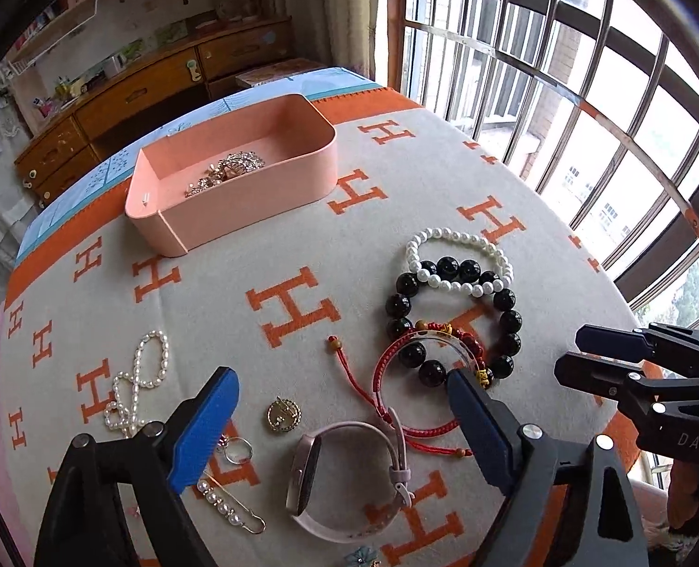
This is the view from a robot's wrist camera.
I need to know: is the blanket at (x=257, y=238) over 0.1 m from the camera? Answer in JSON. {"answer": true}
